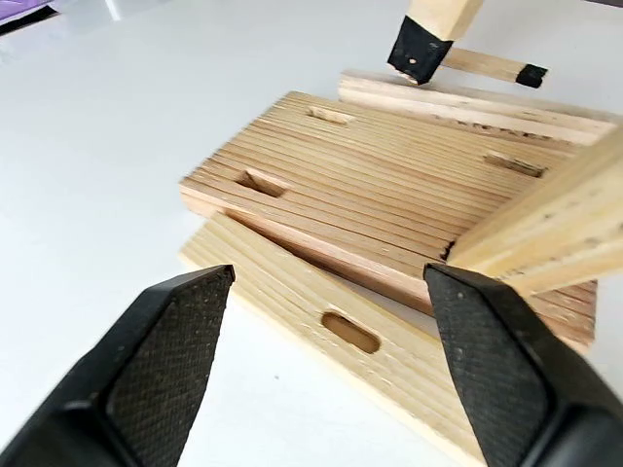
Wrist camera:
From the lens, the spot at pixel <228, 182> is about 19.7 cm away.
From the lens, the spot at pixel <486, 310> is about 6.5 cm away.
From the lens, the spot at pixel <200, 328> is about 7.8 cm away.
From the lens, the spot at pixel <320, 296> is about 15.3 cm away.
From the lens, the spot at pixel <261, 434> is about 13.1 cm away.
